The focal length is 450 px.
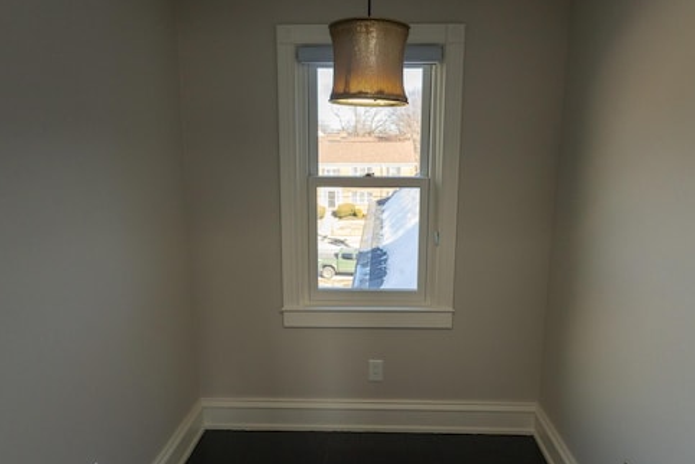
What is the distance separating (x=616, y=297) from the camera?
1.65 metres

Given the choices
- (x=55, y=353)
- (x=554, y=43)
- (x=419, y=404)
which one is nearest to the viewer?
(x=55, y=353)

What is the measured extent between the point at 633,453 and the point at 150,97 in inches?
90.8

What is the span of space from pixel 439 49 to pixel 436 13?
0.56ft

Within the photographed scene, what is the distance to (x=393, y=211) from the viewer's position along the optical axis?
2.38 m

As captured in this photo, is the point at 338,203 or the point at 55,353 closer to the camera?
the point at 55,353

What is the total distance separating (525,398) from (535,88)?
1635 mm

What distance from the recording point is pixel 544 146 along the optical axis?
7.15 ft

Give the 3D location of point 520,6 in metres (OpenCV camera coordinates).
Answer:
(0.82, -1.07, 2.07)

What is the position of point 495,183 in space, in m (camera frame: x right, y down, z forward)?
(0.75, -0.24, 2.23)

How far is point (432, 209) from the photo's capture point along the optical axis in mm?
2341

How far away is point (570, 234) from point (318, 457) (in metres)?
1.65

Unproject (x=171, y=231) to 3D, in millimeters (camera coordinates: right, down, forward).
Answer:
(-830, -5, 2160)

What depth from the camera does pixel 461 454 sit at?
2297mm

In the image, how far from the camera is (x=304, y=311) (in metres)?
2.42

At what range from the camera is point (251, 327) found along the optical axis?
2.45 metres

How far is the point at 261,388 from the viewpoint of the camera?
2517 mm

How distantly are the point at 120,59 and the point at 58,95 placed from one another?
40 centimetres

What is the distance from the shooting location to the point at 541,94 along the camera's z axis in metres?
2.14

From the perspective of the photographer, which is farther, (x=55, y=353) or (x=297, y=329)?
(x=297, y=329)

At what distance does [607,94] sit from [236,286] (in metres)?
1.94

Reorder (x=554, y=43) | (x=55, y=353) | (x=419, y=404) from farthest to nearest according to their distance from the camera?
(x=419, y=404)
(x=554, y=43)
(x=55, y=353)
